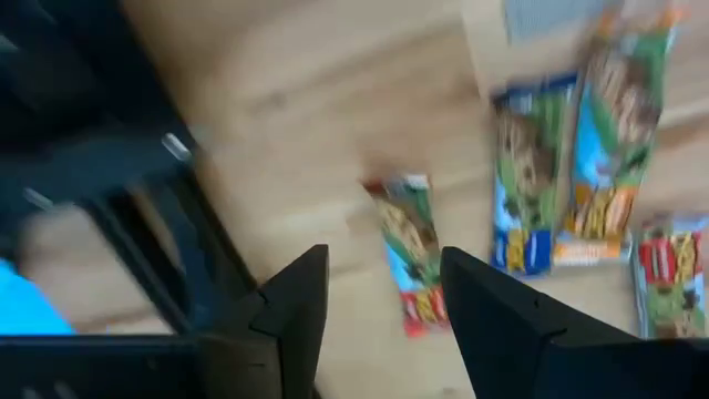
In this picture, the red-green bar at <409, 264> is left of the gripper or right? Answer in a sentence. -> Measured against the claw, the red-green bar at <409, 264> lies right.
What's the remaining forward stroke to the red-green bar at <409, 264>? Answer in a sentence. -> Moving straight along its axis, the tool tip reaches the level of the red-green bar at <409, 264> after 10.4 cm.
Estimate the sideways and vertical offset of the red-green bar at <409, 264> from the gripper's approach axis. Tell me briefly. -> It's 2.2 cm to the right and 5.9 cm down.
